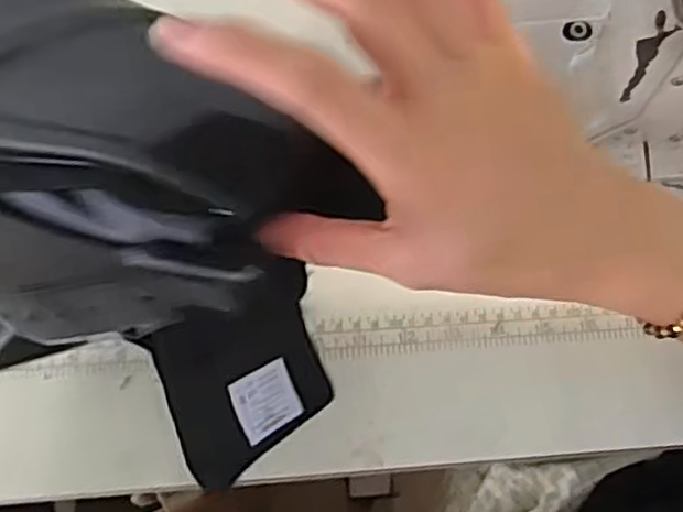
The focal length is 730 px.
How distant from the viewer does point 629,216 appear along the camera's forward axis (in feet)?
0.774

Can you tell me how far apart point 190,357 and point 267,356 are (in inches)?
1.72

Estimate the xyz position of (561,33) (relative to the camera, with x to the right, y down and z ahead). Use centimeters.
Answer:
(13.0, -13.2, 41.5)

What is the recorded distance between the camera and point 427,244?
8.90 inches

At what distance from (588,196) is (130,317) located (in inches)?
6.62

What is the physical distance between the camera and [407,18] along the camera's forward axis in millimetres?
202

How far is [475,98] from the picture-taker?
219 mm

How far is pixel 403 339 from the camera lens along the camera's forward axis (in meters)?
0.412

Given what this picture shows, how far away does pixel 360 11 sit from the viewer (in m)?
0.201

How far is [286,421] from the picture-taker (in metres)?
0.350

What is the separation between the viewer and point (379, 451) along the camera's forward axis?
0.399 metres

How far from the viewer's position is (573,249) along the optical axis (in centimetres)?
23.5

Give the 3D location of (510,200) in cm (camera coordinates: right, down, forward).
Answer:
(5.4, -1.8, 22.8)

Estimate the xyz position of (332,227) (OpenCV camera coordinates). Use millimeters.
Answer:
(-1, -9, 245)
